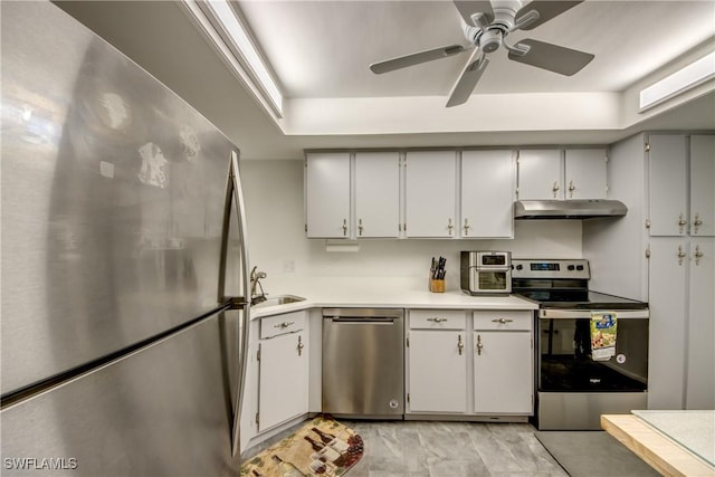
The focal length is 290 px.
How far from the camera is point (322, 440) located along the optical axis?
2.03 metres

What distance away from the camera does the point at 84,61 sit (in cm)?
42

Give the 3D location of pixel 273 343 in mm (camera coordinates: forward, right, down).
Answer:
(2064, -603, 751)

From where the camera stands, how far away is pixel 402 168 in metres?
2.58

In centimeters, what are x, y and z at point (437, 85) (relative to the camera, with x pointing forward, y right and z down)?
(206, 57, -109)

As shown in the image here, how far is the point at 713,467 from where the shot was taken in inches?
33.2

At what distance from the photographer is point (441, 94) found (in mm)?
2195

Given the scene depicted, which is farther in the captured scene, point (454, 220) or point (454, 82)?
point (454, 220)

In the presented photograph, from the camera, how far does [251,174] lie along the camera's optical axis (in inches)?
116

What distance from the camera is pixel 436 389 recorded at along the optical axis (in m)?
2.21

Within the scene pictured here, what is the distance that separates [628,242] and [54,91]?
126 inches

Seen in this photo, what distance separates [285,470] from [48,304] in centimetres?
193

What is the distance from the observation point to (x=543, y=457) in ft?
6.16

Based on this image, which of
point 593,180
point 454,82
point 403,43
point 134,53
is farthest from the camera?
point 593,180

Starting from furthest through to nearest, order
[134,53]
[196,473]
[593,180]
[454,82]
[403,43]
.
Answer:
[593,180]
[454,82]
[403,43]
[134,53]
[196,473]

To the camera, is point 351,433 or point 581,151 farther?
point 581,151

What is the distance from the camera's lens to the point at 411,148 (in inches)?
102

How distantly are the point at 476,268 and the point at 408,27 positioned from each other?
185 centimetres

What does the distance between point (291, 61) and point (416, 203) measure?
56.9 inches

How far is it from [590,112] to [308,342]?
2772 mm

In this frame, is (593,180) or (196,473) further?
(593,180)

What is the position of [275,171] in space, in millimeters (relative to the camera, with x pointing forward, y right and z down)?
(2961, -842, -687)

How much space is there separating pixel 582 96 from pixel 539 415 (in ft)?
7.87
